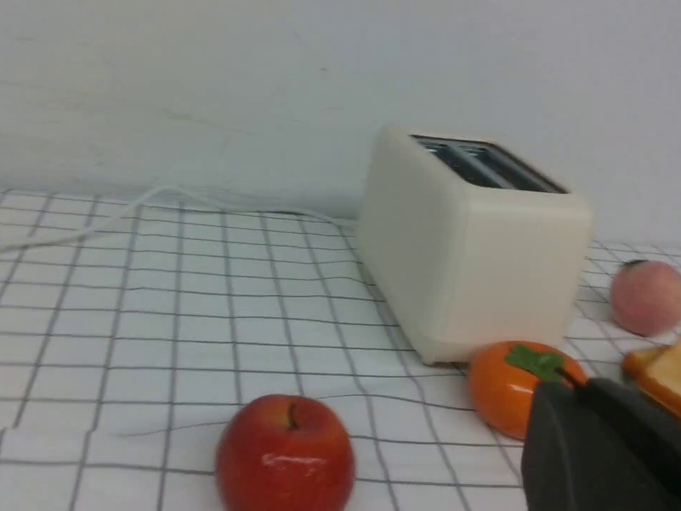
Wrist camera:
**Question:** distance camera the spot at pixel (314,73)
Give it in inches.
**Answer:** 29.8

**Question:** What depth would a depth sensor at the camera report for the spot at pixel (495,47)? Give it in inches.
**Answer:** 30.6

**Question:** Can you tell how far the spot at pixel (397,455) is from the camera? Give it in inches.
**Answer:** 16.9

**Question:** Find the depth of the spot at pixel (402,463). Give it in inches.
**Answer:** 16.6

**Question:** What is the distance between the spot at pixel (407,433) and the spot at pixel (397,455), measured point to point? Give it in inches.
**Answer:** 1.0

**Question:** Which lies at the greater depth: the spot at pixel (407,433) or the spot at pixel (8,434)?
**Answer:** spot at pixel (407,433)

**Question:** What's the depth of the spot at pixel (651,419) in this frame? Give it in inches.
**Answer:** 4.0

